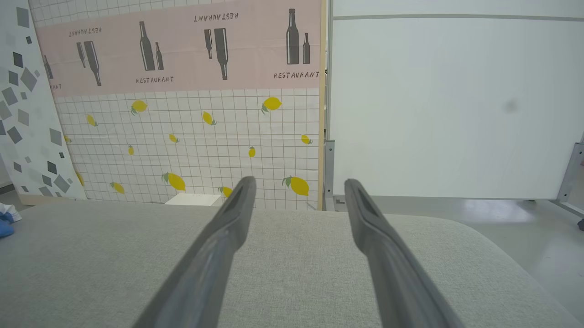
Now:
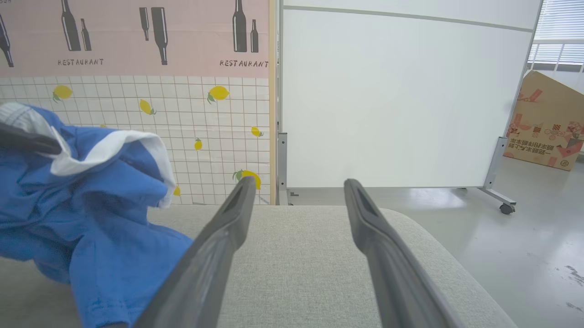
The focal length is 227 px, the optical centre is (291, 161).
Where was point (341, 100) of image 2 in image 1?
[391, 106]
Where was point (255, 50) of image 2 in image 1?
[307, 61]
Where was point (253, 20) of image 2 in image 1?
[306, 33]
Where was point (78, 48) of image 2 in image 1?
[153, 68]
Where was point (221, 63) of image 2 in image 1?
[275, 75]
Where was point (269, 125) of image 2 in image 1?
[319, 133]
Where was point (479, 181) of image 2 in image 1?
[552, 193]
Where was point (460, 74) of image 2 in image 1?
[526, 74]
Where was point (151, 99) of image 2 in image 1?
[212, 111]
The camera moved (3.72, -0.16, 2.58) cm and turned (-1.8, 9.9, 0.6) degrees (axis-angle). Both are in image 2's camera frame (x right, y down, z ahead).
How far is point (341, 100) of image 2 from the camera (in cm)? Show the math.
In image 1: (391, 106)
Lens distortion: small
Without the rotation = (391, 106) rotated by (1.8, -9.9, -0.6) degrees = (347, 101)
Parallax in x = 347 − 341 = 6 px, too small to triangulate
Estimated depth ≈ 103.1 cm
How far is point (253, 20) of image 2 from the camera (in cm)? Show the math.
In image 1: (306, 33)
Lens distortion: small
Without the rotation = (306, 33) rotated by (1.8, -9.9, -0.6) degrees = (265, 23)
Parallax in x = 265 − 253 = 12 px
Pixels from centre = 265 − 291 = -26 px
Depth = (focal length × move right − pixels from centre × move ahead) ÷ parallax = (227 × 3.72 − (-26) × 2.58) ÷ 12 = (844.44 − (-67.08)) ÷ 12 = 911.52 ÷ 12 = 76.0 cm
